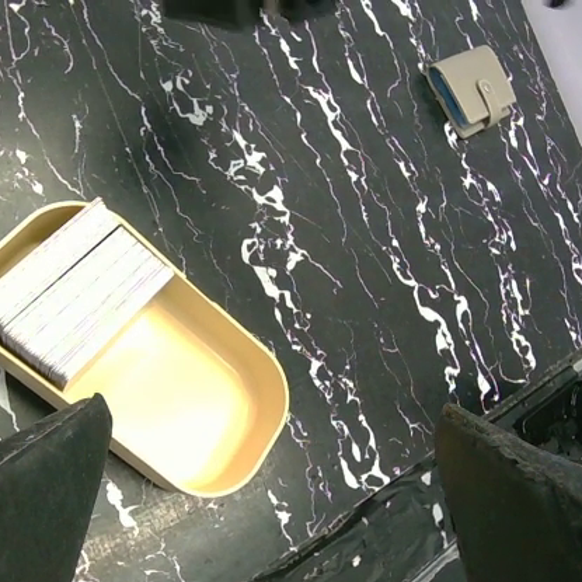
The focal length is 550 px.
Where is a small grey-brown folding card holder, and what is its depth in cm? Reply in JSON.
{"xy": [471, 84], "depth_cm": 56.2}
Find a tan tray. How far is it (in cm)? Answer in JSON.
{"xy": [194, 391], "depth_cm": 35.8}
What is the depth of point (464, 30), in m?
0.61
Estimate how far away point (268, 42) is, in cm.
45.9
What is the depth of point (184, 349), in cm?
36.0
